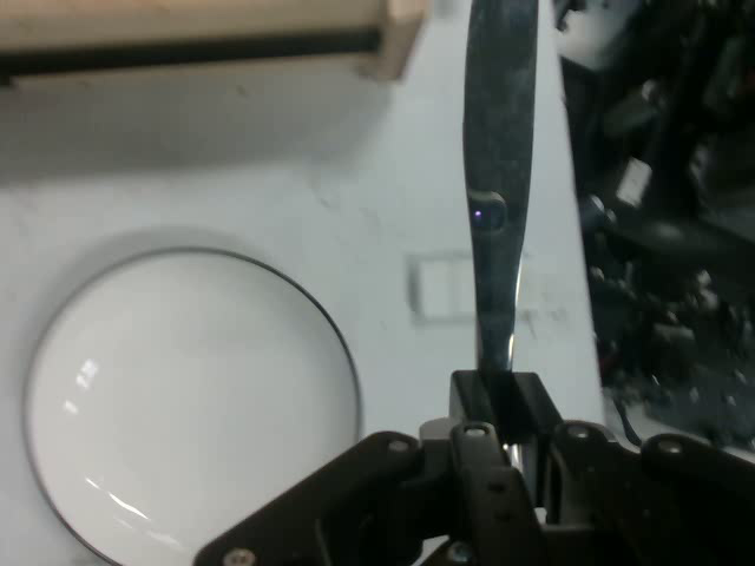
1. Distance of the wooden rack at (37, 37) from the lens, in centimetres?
About 31.9 centimetres
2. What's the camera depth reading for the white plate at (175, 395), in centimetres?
About 40.8 centimetres
